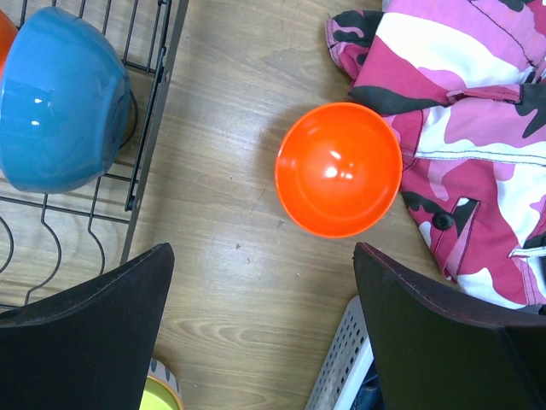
How wide is the orange bowl @ (338, 166) from the gripper's point of view?
about 110 millimeters
Can you tell how far the dish rack @ (52, 231) is from the camera?
about 291 millimeters
